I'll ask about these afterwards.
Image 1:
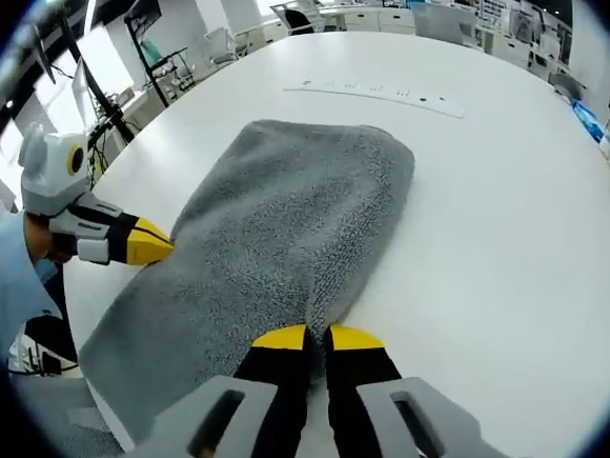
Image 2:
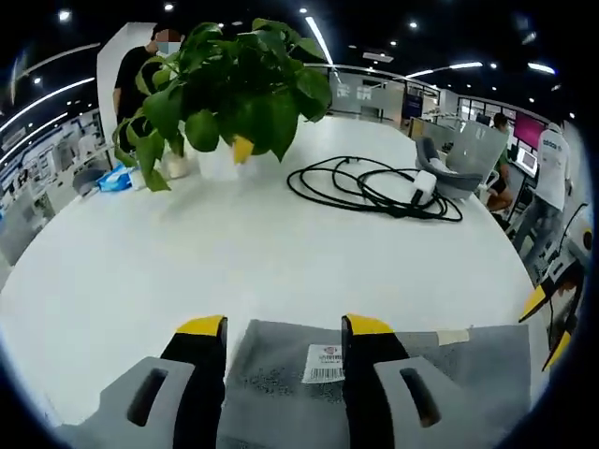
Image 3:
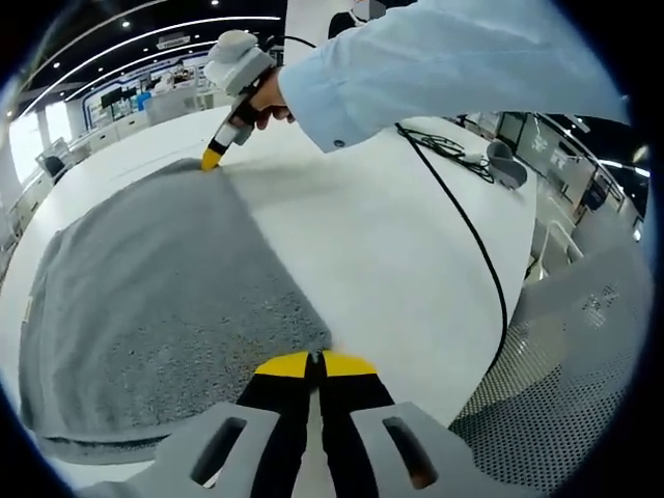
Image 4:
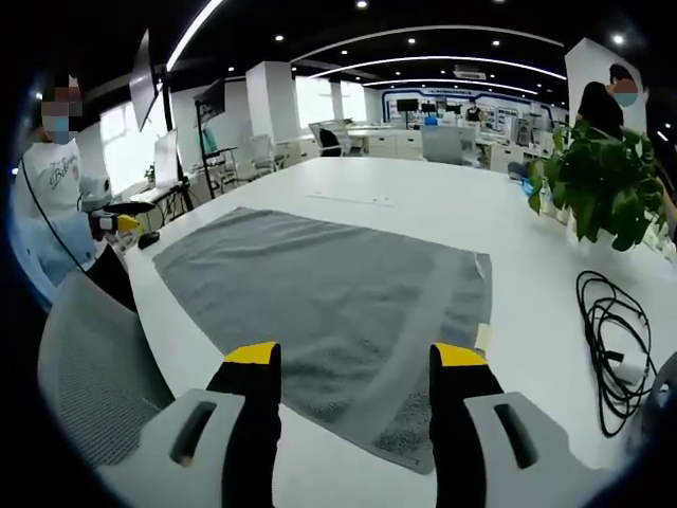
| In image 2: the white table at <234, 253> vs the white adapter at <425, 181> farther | The white adapter |
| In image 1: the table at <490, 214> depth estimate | 137 mm |
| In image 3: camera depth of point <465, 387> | 106 mm |
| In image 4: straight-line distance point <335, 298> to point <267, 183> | 769 mm |
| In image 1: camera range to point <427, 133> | 200 mm |
